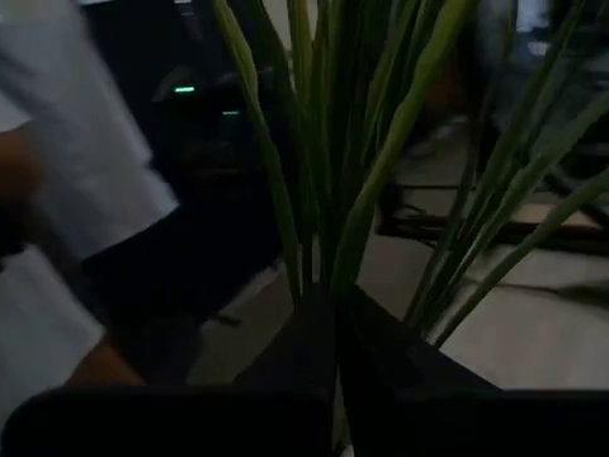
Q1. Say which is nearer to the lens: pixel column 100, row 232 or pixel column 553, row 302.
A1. Pixel column 553, row 302.

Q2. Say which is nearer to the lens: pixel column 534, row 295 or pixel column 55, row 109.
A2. Pixel column 534, row 295.

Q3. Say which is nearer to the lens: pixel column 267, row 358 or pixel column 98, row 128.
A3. Pixel column 267, row 358.

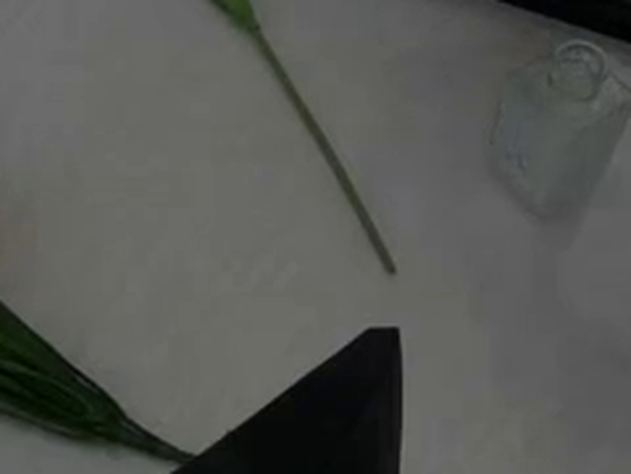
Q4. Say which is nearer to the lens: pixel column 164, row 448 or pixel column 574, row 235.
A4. Pixel column 164, row 448.

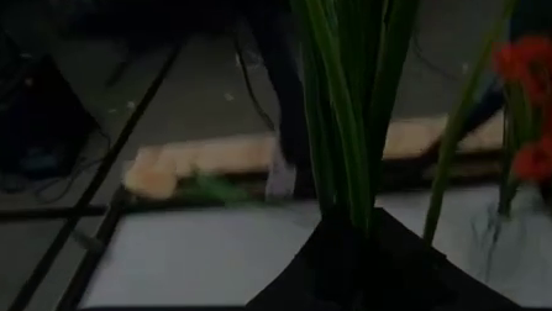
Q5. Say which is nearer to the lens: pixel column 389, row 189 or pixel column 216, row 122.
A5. Pixel column 389, row 189.

